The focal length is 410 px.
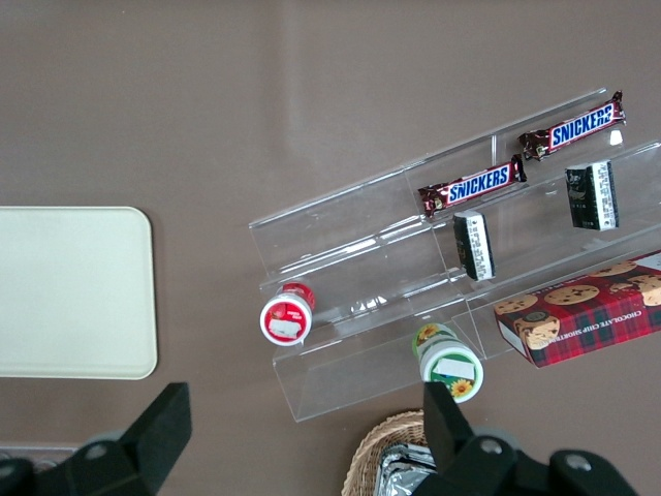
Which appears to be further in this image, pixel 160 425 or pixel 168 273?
pixel 168 273

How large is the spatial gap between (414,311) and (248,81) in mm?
392

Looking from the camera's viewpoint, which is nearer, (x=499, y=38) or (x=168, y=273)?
(x=499, y=38)

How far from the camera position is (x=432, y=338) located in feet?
1.275

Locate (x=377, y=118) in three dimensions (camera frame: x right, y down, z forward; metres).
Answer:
(0.056, -0.173, 0.560)

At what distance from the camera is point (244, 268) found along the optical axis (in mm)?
592

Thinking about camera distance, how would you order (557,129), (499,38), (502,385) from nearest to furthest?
(557,129) → (499,38) → (502,385)

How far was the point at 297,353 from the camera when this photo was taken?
0.519 meters

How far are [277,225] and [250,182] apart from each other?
0.072 m

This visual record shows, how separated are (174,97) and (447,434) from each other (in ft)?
1.910

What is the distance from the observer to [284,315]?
1.393ft

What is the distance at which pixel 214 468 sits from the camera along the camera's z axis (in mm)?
635

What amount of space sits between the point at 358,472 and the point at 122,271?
1.474 ft

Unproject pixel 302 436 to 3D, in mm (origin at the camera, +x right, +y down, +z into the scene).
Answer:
(-52, 289, 619)

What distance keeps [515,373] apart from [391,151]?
36.4 centimetres

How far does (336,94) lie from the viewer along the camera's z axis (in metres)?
0.558

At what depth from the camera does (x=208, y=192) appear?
58.1 centimetres

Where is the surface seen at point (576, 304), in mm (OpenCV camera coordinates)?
(222, 55, 382)

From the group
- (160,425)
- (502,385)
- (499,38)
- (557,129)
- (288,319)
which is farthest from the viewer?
(502,385)

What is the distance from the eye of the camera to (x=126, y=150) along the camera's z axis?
580 millimetres

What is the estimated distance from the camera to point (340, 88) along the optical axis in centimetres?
55.7

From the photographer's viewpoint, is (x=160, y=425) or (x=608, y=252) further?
(x=608, y=252)

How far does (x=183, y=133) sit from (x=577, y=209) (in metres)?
0.507
